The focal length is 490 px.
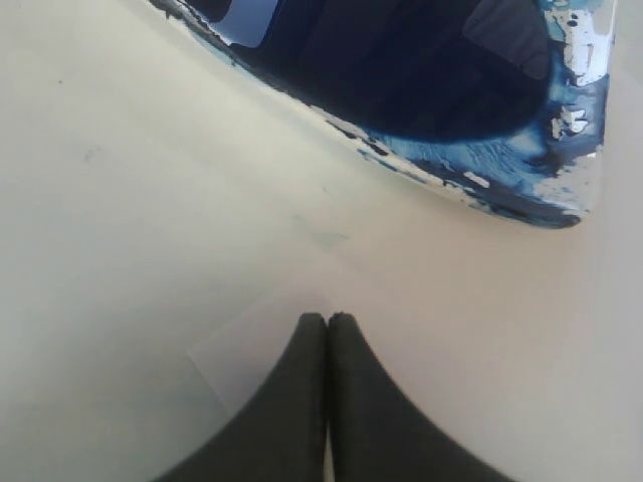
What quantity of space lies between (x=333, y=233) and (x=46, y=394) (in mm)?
82

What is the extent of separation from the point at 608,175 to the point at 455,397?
0.465ft

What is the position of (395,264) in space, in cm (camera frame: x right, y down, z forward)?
(2.3, 1.4, 15.2)

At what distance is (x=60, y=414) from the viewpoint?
10.0 centimetres

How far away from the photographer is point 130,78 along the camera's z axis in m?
0.145

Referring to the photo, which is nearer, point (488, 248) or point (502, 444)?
point (502, 444)

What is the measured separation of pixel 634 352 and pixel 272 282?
0.430ft

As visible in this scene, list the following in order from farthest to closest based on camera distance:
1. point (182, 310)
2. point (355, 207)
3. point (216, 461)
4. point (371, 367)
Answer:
point (355, 207) → point (182, 310) → point (371, 367) → point (216, 461)

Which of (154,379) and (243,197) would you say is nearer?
(154,379)

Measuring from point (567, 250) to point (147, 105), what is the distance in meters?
0.155

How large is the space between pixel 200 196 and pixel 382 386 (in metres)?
0.076

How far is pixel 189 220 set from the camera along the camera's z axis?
5.18 inches

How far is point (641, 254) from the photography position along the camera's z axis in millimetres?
202

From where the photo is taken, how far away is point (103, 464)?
9.9cm

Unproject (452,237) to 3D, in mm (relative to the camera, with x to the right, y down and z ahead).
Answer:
(45, 6, 167)

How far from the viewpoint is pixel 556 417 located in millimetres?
147

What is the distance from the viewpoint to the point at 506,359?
0.493 ft

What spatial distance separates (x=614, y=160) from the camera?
0.230 m

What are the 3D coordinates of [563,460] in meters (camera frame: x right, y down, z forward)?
(0.068, 0.068, 0.141)

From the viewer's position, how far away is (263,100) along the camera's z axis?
0.163 m

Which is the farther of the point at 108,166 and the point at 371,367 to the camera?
the point at 108,166

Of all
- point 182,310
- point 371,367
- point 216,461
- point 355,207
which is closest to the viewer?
point 216,461
